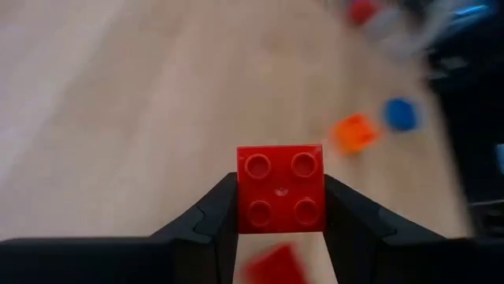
Prompt: Looking at the red four-stud block, how wide is it?
Response: Probably around 3.1 cm.

Prompt: Compute the depth of the red four-stud block in camera coordinates.
Response: 9.0 cm, roughly.

